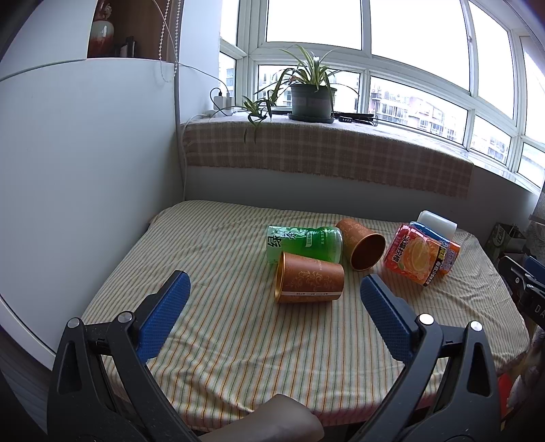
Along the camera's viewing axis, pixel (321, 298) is 256 millimetres out.
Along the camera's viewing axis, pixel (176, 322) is 235 millimetres out.
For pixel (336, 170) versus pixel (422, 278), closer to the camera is pixel (422, 278).
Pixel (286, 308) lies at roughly 270 millimetres from the camera.
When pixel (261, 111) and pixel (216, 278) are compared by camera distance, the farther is pixel (261, 111).
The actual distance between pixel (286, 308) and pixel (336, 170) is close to 402 millimetres.
